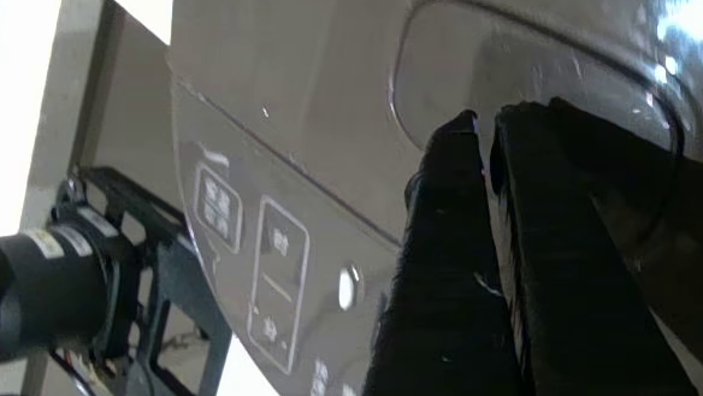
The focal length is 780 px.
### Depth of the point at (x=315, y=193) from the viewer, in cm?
About 19.4 cm.

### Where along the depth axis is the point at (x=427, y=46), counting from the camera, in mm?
About 161 mm.

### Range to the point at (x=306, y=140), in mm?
About 195 mm.

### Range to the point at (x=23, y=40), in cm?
About 70.3 cm.

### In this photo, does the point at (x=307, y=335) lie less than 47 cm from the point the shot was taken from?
Yes.

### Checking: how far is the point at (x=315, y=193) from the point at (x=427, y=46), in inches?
About 2.0 in.

